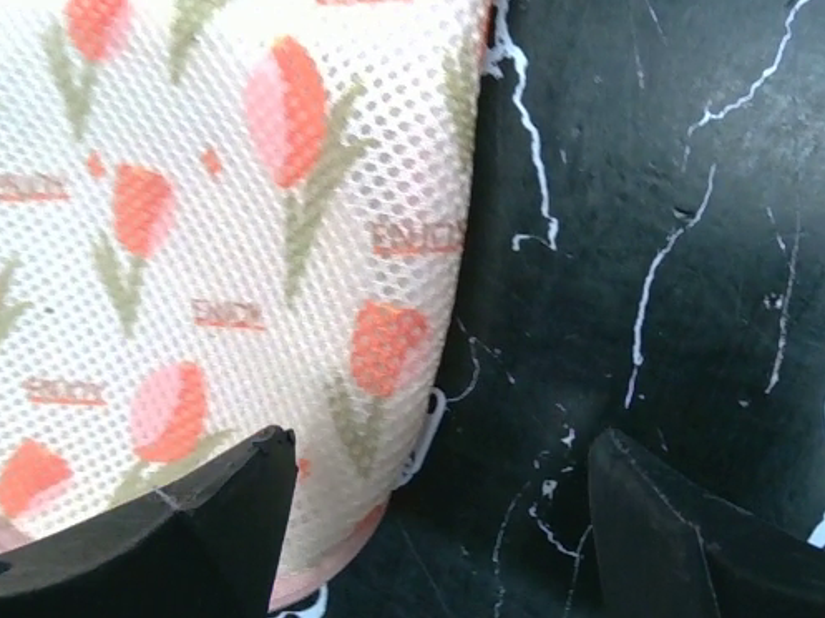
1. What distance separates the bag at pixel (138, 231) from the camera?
17.2 centimetres
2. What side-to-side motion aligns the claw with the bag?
left: 7.2 centimetres
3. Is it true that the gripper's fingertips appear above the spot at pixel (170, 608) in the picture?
yes
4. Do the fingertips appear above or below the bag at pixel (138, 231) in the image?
below
